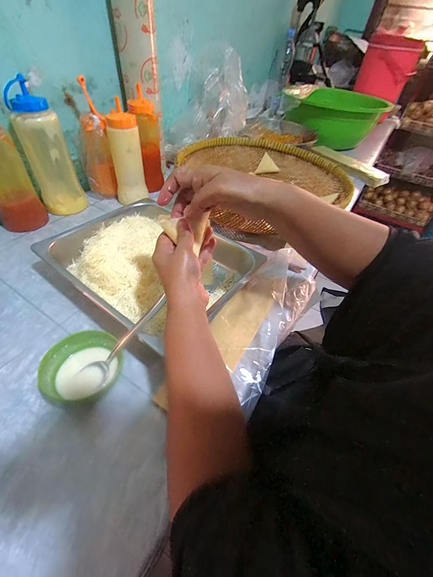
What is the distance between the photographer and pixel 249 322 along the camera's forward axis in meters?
0.412

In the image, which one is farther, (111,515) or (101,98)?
(101,98)

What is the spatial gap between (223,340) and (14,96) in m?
0.573

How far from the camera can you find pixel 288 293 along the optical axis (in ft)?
1.565

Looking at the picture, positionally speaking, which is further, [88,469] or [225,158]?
[225,158]

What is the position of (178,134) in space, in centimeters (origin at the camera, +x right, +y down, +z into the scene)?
(-12.5, -51.4, 85.9)

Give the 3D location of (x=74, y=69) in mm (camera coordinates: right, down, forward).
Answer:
(-309, -478, 562)

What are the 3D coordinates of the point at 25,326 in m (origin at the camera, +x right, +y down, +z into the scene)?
(-0.289, 0.058, 0.390)

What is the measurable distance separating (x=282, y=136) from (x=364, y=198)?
1303 millimetres

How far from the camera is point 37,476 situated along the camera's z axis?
0.873 ft

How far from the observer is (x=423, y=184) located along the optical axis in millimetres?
1751

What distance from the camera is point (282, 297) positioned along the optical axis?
46.8cm

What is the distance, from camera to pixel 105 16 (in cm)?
55.8

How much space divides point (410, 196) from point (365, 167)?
137.5 centimetres

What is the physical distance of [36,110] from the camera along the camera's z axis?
1.600 ft

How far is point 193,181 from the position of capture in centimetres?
29.5

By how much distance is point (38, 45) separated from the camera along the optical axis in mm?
496

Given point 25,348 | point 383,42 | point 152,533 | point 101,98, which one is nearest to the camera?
point 152,533

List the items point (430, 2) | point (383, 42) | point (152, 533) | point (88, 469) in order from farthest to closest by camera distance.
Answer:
point (430, 2) → point (383, 42) → point (88, 469) → point (152, 533)

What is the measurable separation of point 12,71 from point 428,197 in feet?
7.498

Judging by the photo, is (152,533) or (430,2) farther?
(430,2)

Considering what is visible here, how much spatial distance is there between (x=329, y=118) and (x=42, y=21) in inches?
35.35

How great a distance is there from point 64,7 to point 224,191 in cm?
57.6
